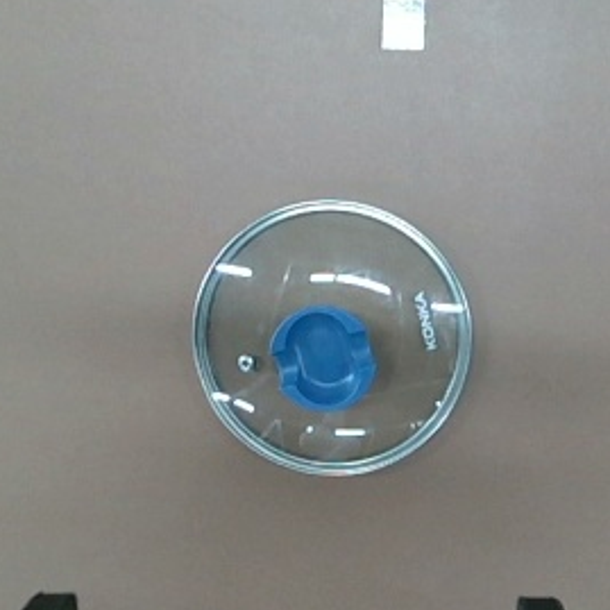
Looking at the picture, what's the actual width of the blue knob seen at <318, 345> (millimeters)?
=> 52
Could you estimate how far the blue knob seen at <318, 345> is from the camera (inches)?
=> 19.3
